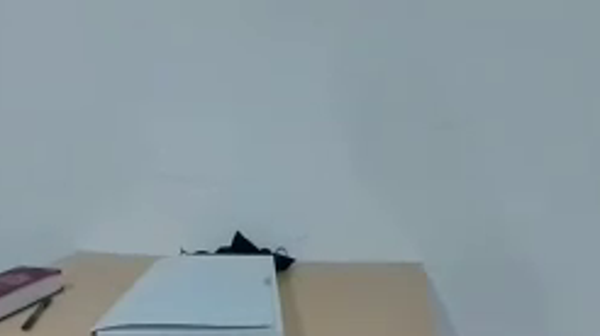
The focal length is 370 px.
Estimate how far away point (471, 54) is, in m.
0.693
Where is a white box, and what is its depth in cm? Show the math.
Location: (198, 312)
Edge pixels: (99, 322), (278, 304)
Size in pixels = √((278 - 99)² + (322 - 304)²) = 180 px
Physical size ≈ 23.8 cm
Distance from the camera = focal length · physical size / size in pixels = 370 · 23.8 / 180 = 48.9 cm
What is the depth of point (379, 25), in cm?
74.4
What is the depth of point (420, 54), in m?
0.726
